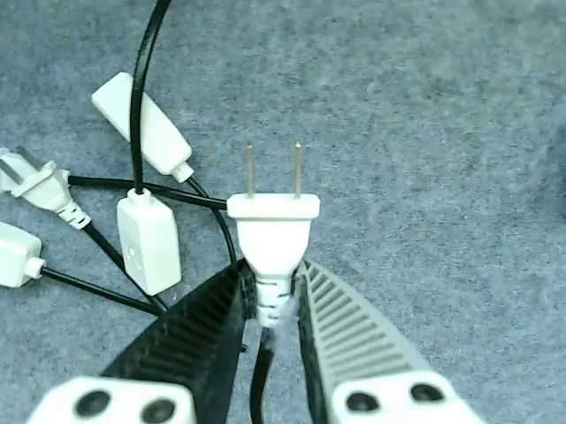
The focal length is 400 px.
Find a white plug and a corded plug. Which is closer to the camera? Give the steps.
White plug: pixel (146, 221), depth ≈ 19.7 cm
Corded plug: pixel (22, 264), depth ≈ 22.0 cm
Depths: 19.7 < 22.0
Closer: white plug
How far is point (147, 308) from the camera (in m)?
0.243
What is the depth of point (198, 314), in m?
0.101
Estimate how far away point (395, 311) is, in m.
0.240
